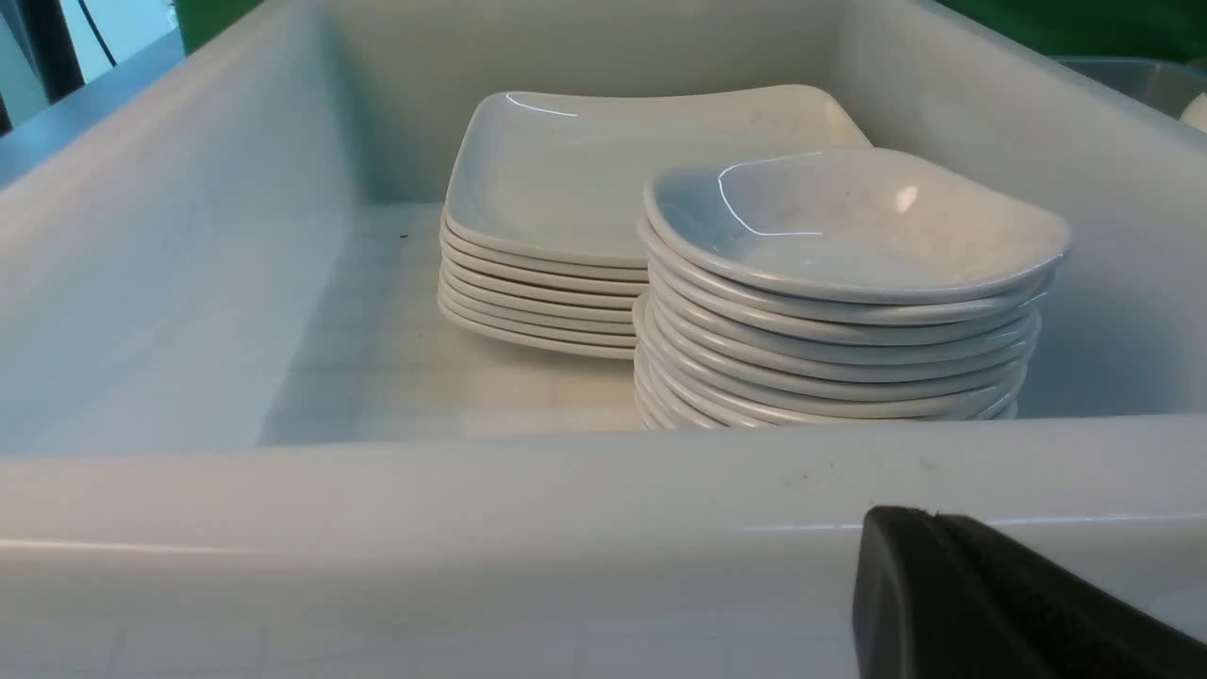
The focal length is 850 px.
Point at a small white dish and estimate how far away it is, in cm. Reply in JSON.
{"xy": [849, 224], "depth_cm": 30.4}
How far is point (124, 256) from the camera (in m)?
0.296
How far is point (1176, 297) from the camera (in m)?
0.286
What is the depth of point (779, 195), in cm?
31.3
